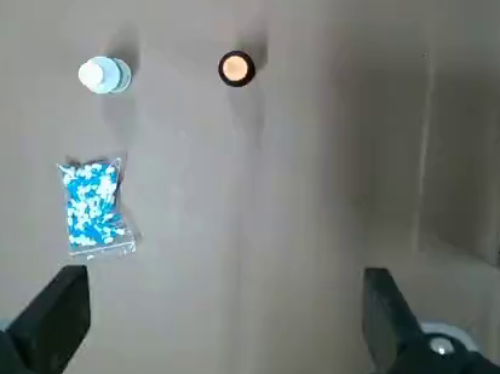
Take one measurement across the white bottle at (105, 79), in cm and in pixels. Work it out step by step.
Real size ≈ 4.4 cm
Endpoints: (105, 57), (105, 93)
Apparent size = 93 - 57 = 36 px
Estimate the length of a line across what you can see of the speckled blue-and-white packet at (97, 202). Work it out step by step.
Real size ≈ 13.1 cm
Endpoints: (92, 161), (103, 252)
Apparent size = √((103 - 92)² + (252 - 161)²) = 92 px
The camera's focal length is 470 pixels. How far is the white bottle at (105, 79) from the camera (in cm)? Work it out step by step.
Distance = focal length · real size / apparent size = 470 · 4.4 / 36 = 57.4 cm
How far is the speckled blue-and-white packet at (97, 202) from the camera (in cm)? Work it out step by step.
Distance = focal length · real size / apparent size = 470 · 13.1 / 92 = 66.9 cm
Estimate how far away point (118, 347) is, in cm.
68.0
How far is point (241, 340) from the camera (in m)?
0.68
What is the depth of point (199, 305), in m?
0.67
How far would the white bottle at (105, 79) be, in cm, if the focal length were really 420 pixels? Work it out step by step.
Distance = focal length · real size / apparent size = 420 · 4.4 / 36 = 51.3 cm
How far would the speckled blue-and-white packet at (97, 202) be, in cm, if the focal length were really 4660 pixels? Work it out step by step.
Distance = focal length · real size / apparent size = 4660 · 13.1 / 92 = 663.5 cm
